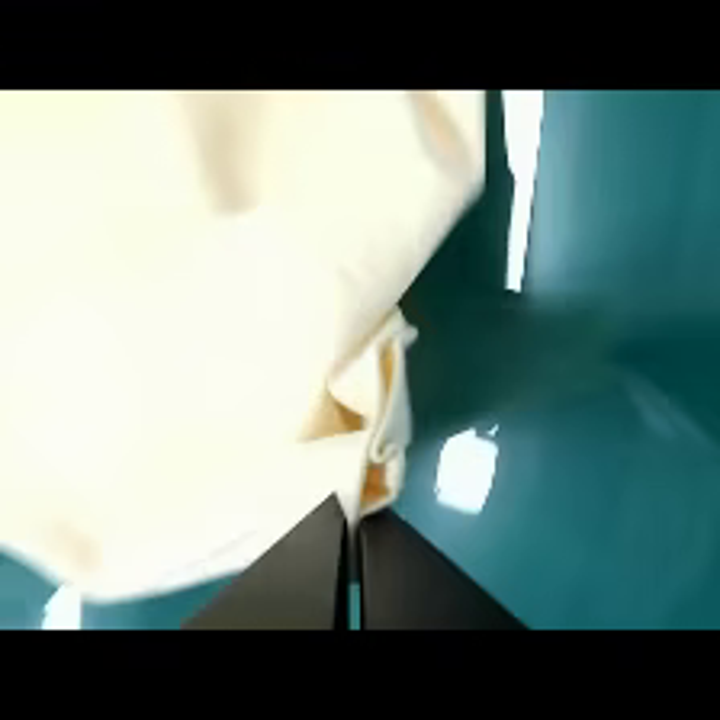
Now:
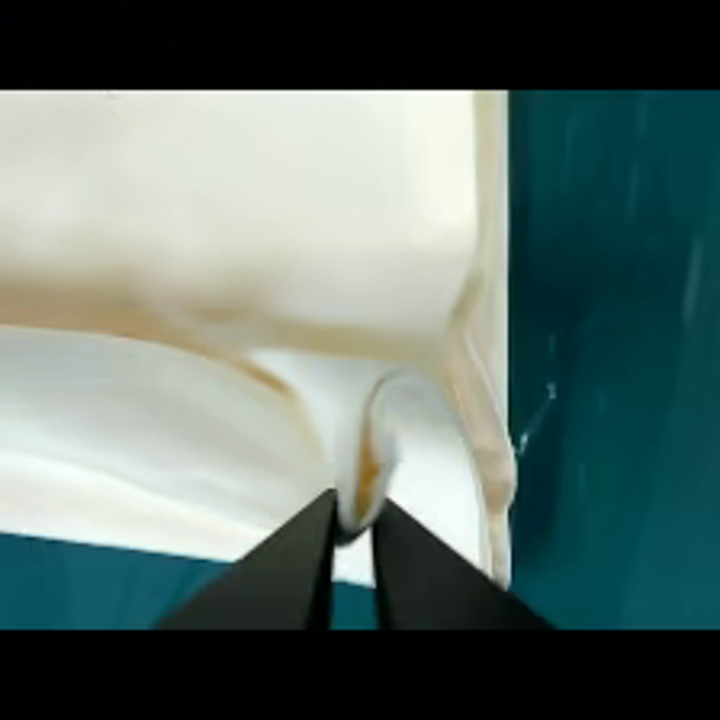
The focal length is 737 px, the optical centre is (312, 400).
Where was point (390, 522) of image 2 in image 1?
on the gripper
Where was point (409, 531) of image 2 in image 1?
on the gripper
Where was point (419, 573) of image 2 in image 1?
on the gripper
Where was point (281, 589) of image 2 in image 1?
on the gripper
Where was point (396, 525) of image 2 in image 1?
on the gripper
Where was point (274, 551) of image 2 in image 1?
on the gripper
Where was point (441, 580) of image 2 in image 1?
on the gripper
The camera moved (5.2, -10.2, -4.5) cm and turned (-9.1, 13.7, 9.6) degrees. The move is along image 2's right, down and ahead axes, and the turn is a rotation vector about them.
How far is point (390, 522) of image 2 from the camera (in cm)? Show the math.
Same point in image 1: it moves with the camera, so can't triangulate
Depth ≈ 14.8 cm
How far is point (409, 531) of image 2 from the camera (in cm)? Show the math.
Same point in image 1: it moves with the camera, so can't triangulate
Depth ≈ 14.1 cm
